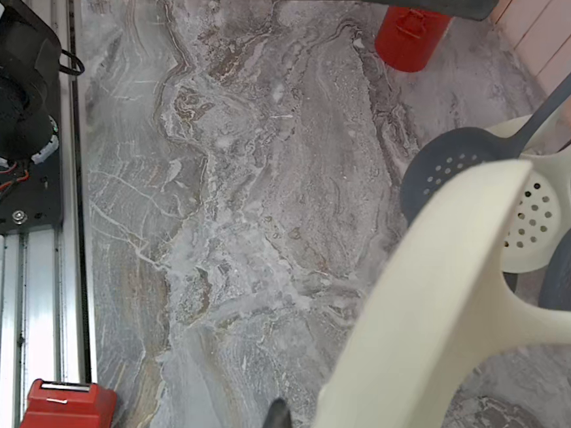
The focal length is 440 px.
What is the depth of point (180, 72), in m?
0.585
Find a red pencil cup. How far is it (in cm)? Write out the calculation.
Location: (403, 44)
Opposite edges: (381, 25), (435, 48)
Span in the image = √((435 - 381)² + (48 - 25)²) = 59 px
Physical span ≈ 8.6 cm
Depth = focal length · physical span / span in the image = 440 · 8.6 / 59 = 64.1 cm
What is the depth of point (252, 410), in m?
0.393
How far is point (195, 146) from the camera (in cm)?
53.0
